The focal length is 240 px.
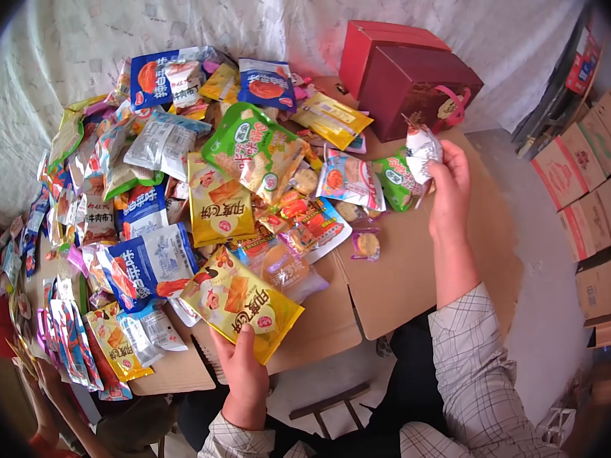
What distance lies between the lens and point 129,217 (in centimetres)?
32.5

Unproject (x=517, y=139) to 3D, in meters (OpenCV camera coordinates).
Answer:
(1.579, -0.650, 1.107)

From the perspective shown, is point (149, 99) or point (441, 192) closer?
point (441, 192)

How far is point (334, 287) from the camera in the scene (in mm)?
385

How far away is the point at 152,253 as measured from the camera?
0.302 metres

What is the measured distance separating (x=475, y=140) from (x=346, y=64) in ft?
3.811

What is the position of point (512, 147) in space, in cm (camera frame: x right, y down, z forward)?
(148.4, -56.8, 111.7)

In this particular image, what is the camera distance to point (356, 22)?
386 mm

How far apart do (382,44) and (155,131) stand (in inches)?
18.30

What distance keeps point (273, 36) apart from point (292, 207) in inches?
15.67

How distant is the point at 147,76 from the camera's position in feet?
1.013

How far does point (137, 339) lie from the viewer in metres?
0.288

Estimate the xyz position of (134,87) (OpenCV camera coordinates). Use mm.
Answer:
(-339, -273, 306)

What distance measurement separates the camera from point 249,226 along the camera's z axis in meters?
0.380

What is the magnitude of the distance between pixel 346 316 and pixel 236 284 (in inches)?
7.66

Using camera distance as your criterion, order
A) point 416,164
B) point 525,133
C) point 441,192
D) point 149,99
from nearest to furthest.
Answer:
point 441,192 → point 416,164 → point 149,99 → point 525,133

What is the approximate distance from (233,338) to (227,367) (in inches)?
1.72

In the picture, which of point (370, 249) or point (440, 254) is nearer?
point (440, 254)

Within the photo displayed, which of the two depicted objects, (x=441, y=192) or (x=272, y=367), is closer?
(x=441, y=192)

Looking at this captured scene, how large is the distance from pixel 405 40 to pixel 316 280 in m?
0.552

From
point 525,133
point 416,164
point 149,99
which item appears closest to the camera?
point 416,164

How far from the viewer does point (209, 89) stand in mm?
339

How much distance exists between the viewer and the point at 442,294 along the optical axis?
0.286 m
